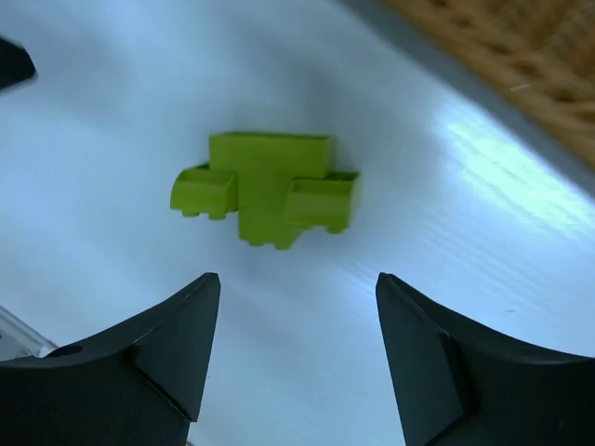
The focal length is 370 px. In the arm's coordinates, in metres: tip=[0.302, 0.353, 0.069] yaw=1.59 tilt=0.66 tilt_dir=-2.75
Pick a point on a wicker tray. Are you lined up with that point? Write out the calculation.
Wicker tray: at (532, 46)
Spot straight below the gripper: (334, 232)
Gap right in the picture ≈ 0.092 m
Gap up in the picture ≈ 0.096 m
Picture right, in the arm's axes = (cos(yaw), sin(yaw)) = (cos(1.59), sin(1.59)) = (-0.019, 1.000)
Picture up, in the arm's axes = (-sin(yaw), cos(yaw)) = (-1.000, -0.019)
Move = gap right × picture right + gap up × picture up = 0.092 × (-0.019, 1.000) + 0.096 × (-1.000, -0.019) = (-0.098, 0.090) m
New position = tip + move = (0.302, 0.353) + (-0.098, 0.090) = (0.204, 0.443) m
Length of the move = √((-0.098)² + 0.090²) = 0.133 m
Lined up (within 0.02 m)? 0.133 ≥ 0.02, so no
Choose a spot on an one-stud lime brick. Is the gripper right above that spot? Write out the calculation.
One-stud lime brick: at (275, 178)
Spot straight below the gripper: (334, 232)
Gap right in the picture ≈ -0.025 m
Gap up in the picture ≈ 0.034 m
Picture right, in the arm's axes = (cos(yaw), sin(yaw)) = (cos(1.59), sin(1.59)) = (-0.019, 1.000)
Picture up, in the arm's axes = (-sin(yaw), cos(yaw)) = (-1.000, -0.019)
Move = gap right × picture right + gap up × picture up = -0.025 × (-0.019, 1.000) + 0.034 × (-1.000, -0.019) = (-0.034, -0.026) m
New position = tip + move = (0.302, 0.353) + (-0.034, -0.026) = (0.268, 0.327) m
Length of the move = √((-0.034)² + (-0.026)²) = 0.043 m
Lined up (within 0.02 m)? 0.043 ≥ 0.02, so no
